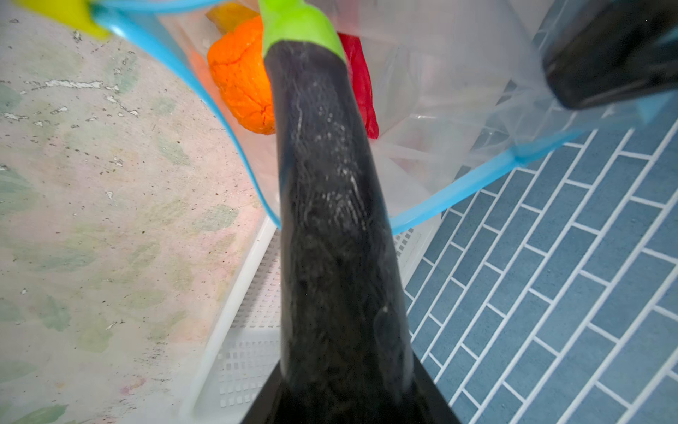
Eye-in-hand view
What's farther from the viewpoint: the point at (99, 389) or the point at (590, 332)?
The point at (590, 332)
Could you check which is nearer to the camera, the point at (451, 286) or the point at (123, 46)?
The point at (123, 46)
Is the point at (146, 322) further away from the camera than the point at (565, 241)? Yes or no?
No
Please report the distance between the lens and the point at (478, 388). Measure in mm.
449mm
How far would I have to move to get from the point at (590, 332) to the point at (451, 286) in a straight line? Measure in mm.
217mm
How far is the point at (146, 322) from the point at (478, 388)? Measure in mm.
550mm
